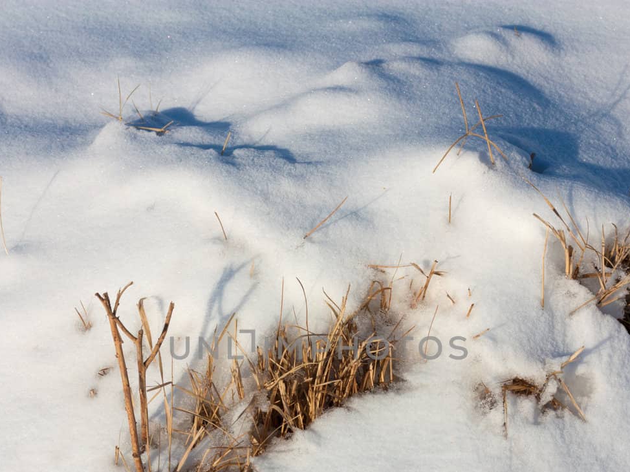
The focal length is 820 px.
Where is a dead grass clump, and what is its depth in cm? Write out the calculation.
Position in the image: (246, 388)
Edge pixels: (116, 452), (401, 336)
Apparent span = sqrt((401 - 116)**2 + (452 - 336)**2) = 308 px
Real span ~ 40.1 cm
Depth = focal length * real span / apparent span = 820 * 40.1 / 308 = 106.8 cm
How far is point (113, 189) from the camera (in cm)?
123.5
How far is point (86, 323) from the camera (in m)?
1.136
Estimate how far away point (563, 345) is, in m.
1.057
